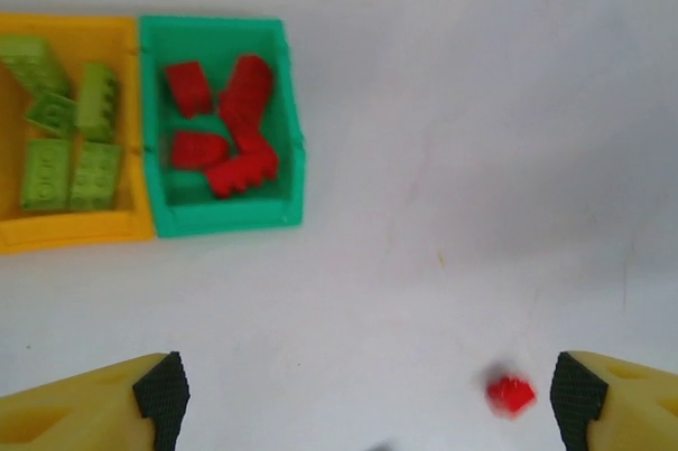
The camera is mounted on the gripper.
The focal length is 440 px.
Poking the lime brick at (98, 99) so it moves away from the image's vertical centre line: right or left side? Right.
Hit the lime green lego at (46, 182) from its left side, as seen in the image: would it move toward the picture's middle? Yes.
If the image is covered over from the top downward, is the lime green lego at (46, 182) hidden before the lime brick at (98, 99)? No.
Reading the photo row by row from the bottom, which of the lime green lego at (46, 182) or the lime brick at (98, 99) would you reach first? The lime green lego.
Should a planner that only sees the right half of the picture be able to grasp the lime green lego at (46, 182)? No.
